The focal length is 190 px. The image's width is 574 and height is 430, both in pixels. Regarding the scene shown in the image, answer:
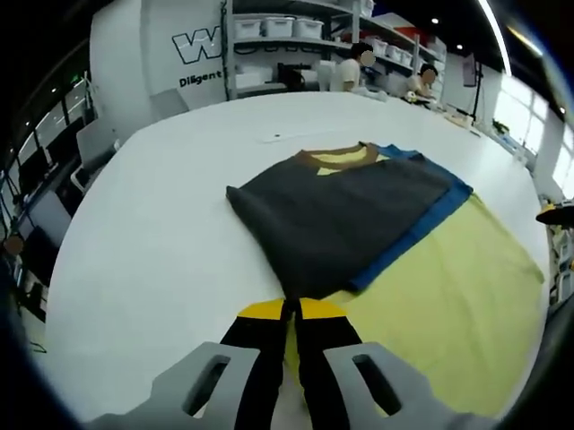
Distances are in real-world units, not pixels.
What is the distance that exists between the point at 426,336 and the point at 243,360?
0.132 metres

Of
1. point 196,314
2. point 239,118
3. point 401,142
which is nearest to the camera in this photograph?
point 196,314

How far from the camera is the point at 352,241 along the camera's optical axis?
0.153 metres

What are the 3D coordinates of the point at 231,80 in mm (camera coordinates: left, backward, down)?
(562, -1408, -1279)

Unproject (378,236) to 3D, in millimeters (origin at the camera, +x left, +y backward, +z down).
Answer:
(-78, -156, 19)

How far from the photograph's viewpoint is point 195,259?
0.153 meters

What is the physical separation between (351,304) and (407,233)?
94 millimetres

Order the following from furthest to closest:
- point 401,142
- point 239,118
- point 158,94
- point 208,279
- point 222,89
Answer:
point 222,89 > point 158,94 > point 239,118 > point 401,142 > point 208,279

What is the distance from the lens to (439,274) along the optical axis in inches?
5.11

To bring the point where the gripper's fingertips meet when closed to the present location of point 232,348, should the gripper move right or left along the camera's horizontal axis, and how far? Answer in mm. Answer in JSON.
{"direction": "left", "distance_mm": 20}

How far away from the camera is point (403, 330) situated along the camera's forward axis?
0.102 m

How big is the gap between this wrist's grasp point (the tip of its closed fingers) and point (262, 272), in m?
0.029

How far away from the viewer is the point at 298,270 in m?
0.136

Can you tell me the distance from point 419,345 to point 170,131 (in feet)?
2.305

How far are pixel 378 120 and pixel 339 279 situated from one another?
52.1 centimetres

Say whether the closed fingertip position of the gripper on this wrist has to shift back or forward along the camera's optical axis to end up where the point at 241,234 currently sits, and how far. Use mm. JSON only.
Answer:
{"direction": "forward", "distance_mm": 50}

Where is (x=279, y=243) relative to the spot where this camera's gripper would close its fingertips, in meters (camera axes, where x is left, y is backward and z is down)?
(0.007, -0.030, -0.028)

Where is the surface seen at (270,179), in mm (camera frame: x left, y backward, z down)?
(25, -227, -43)

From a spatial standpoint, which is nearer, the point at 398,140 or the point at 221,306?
the point at 221,306

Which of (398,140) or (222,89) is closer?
(398,140)

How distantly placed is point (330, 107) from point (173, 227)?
0.604m

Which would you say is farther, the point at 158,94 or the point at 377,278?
the point at 158,94

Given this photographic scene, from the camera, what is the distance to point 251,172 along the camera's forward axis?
25.1cm

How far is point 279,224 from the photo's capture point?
0.556 ft

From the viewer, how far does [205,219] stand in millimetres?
188

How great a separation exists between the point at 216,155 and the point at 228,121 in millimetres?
229

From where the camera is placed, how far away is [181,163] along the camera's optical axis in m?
0.288
